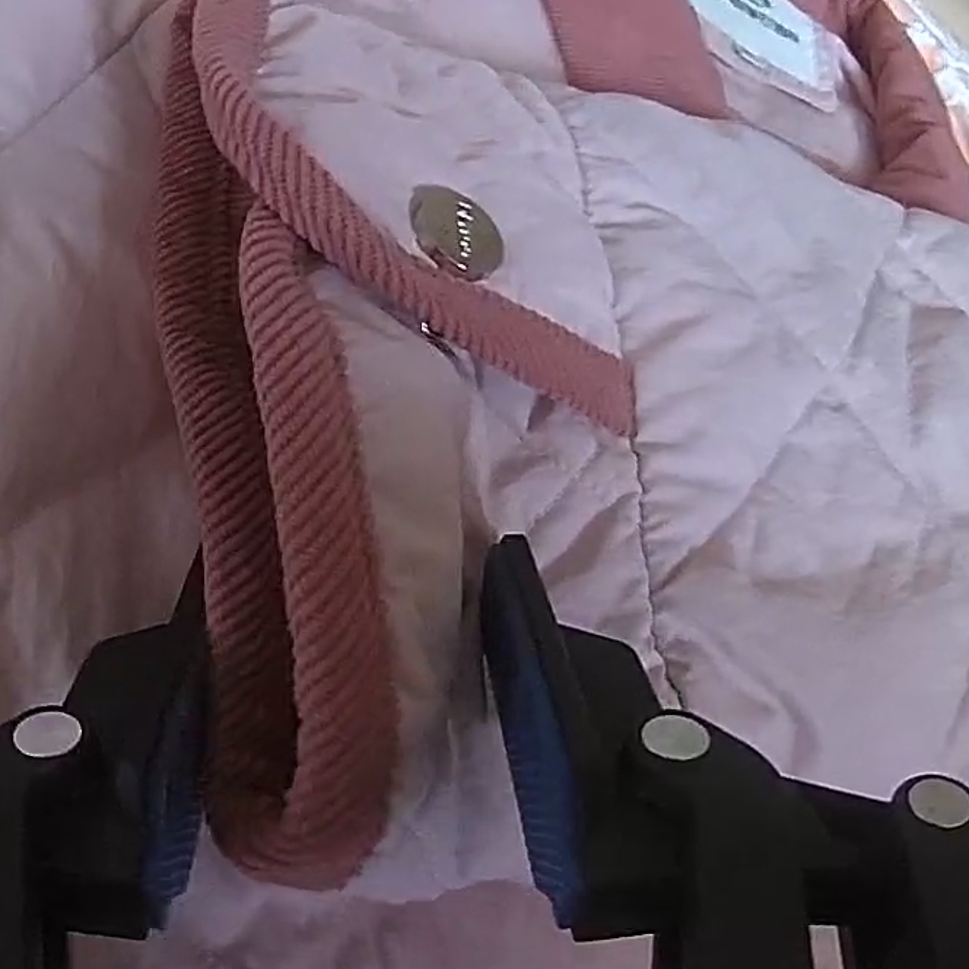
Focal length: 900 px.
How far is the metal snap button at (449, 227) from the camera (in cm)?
12.6
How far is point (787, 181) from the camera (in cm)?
19.2
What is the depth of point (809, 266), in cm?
17.8
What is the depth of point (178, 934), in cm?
9.7
